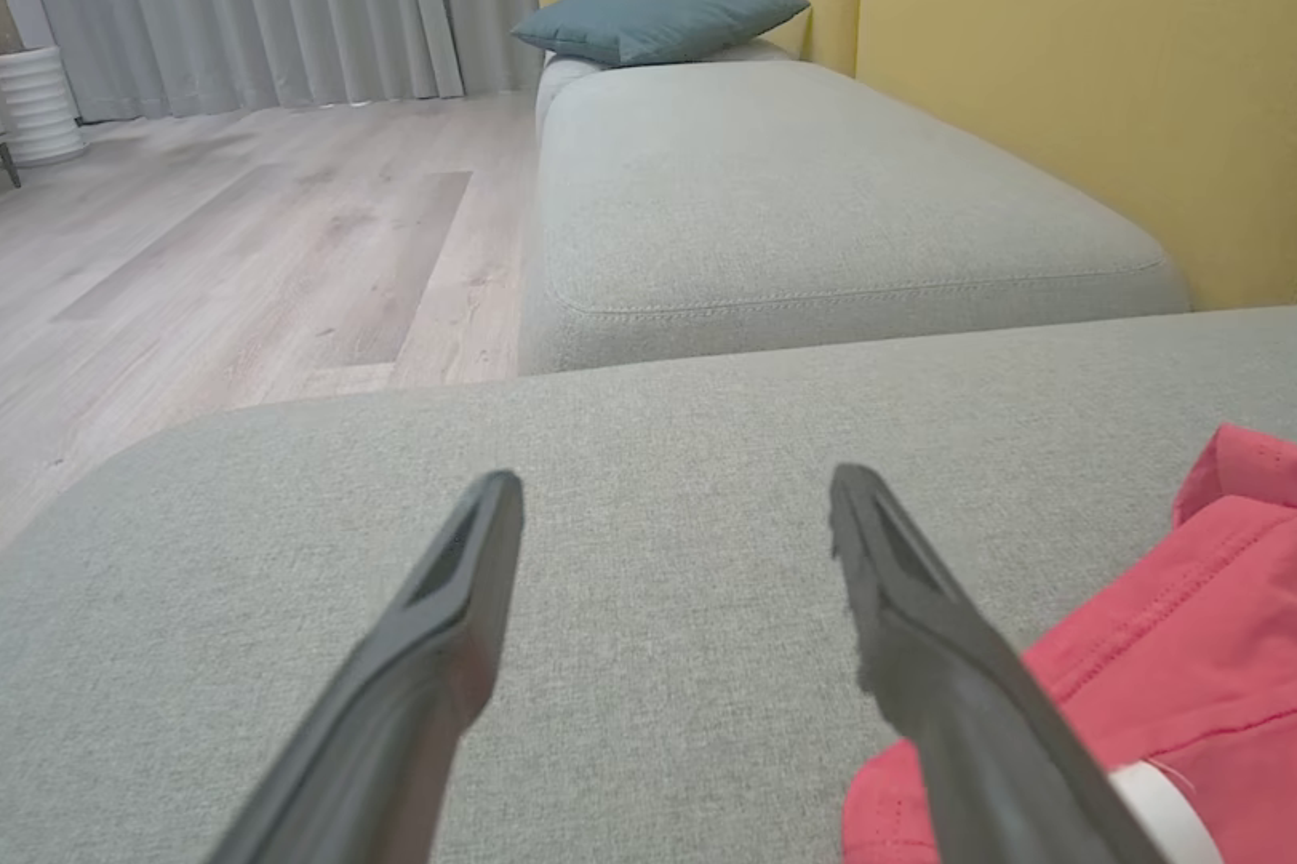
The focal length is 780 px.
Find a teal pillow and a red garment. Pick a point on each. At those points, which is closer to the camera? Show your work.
Teal pillow: pixel (675, 16), depth ≈ 156.7 cm
Red garment: pixel (1293, 664), depth ≈ 20.7 cm
Compare the depths: 20.7 < 156.7
Closer to the camera: red garment
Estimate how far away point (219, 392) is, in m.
1.210
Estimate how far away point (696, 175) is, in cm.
78.7
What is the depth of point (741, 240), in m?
0.651
